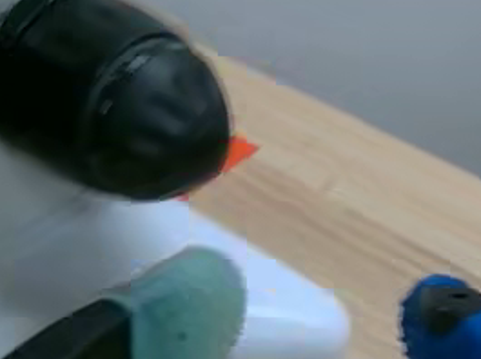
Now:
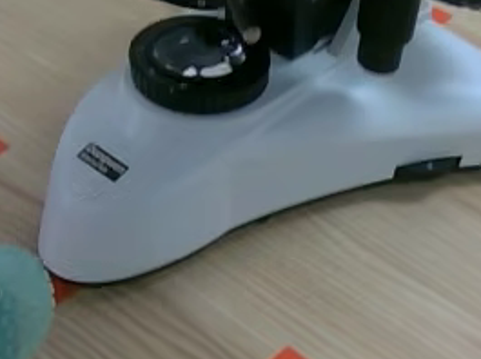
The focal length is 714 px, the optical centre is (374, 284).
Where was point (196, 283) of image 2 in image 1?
out of view
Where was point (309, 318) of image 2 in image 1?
out of view
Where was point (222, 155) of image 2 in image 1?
out of view
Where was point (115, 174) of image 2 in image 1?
out of view
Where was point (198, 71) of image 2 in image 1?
out of view
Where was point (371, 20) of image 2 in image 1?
out of view
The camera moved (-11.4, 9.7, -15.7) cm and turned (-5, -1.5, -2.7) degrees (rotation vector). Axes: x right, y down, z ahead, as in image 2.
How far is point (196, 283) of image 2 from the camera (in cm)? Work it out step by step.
Same point in image 1: out of view, so can't triangulate
Estimated depth ~ 36.0 cm
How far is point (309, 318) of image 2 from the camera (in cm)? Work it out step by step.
Same point in image 1: out of view, so can't triangulate
Estimated depth ~ 35.8 cm
